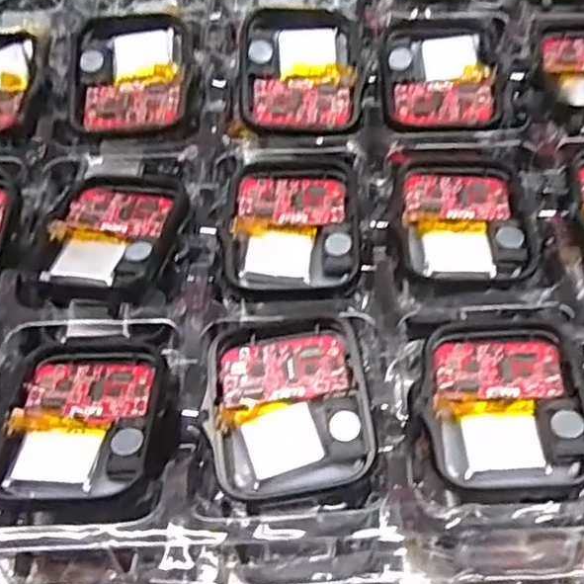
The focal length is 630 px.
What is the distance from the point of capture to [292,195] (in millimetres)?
186

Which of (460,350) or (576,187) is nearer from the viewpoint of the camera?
(460,350)

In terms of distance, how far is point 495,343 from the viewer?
15.4 centimetres

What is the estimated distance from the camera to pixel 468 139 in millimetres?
191

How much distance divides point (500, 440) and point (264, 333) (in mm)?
63

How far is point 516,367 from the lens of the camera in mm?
149

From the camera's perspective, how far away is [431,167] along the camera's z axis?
0.612ft

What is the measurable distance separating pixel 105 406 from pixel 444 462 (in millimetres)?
83

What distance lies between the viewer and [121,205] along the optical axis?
19.0 centimetres

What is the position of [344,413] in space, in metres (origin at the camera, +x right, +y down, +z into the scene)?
(0.013, 0.029, 0.145)

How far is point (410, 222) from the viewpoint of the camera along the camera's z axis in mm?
177

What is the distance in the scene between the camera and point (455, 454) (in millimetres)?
143

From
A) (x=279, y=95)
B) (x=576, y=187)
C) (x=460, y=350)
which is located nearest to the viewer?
(x=460, y=350)

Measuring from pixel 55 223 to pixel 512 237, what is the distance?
0.128 meters

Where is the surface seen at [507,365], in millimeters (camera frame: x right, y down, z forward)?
(53, 18, 150)

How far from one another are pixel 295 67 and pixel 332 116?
20 mm

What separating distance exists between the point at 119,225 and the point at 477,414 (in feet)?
0.366

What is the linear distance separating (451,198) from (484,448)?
75mm

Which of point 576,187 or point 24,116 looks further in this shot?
point 24,116

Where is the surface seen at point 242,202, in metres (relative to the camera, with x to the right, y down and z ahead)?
(-0.013, -0.025, 0.184)

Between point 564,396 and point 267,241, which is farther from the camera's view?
point 267,241

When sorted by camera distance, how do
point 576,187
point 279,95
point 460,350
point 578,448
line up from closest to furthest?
point 578,448
point 460,350
point 576,187
point 279,95

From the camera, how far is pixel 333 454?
142mm
